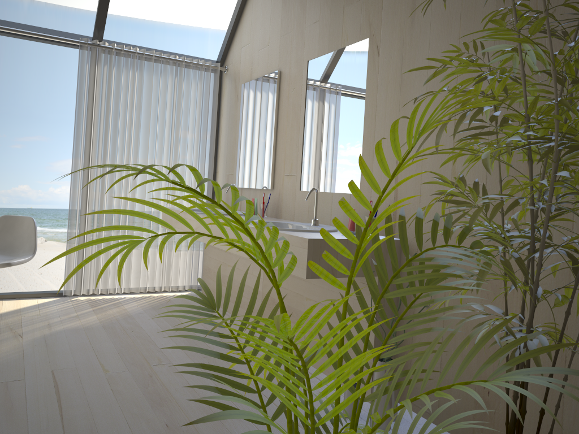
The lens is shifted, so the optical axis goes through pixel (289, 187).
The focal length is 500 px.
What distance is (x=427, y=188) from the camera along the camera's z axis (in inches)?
90.4

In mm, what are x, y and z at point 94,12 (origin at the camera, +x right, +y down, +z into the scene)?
(-5306, -4736, 13596)

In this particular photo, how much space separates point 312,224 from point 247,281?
1.02 m

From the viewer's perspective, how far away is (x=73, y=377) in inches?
96.5

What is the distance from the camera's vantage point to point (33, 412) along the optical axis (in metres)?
2.06

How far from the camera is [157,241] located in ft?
14.2

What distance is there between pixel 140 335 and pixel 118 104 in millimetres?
1953

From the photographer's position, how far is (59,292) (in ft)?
13.4

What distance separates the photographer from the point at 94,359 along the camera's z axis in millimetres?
2715

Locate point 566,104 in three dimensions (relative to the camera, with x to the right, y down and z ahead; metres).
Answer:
(0.58, -0.17, 1.05)

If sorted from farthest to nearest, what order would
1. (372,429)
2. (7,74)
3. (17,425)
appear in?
1. (7,74)
2. (17,425)
3. (372,429)

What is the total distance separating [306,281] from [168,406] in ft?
3.42

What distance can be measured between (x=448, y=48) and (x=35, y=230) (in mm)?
3050

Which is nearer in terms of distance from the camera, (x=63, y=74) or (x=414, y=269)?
(x=414, y=269)

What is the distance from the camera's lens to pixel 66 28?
13.4m

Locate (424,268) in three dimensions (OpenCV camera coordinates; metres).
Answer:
(0.24, 0.15, 0.90)

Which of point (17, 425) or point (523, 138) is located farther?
point (17, 425)

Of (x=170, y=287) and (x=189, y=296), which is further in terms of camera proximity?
(x=170, y=287)

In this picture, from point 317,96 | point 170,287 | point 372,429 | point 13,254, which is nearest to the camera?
point 372,429

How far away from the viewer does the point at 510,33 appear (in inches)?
39.3

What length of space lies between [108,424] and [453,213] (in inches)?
65.4

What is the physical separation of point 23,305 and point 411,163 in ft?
12.3

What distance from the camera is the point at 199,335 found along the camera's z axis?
3262mm
